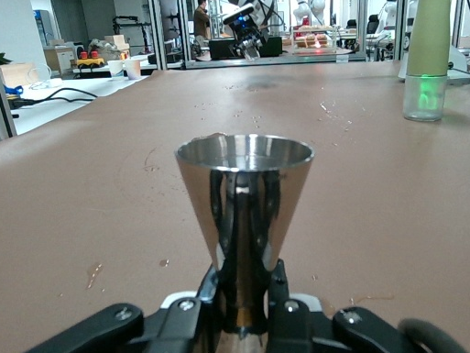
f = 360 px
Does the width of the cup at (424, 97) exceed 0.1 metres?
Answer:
no
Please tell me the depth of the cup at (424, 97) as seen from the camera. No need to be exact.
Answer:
That's 0.66 metres.
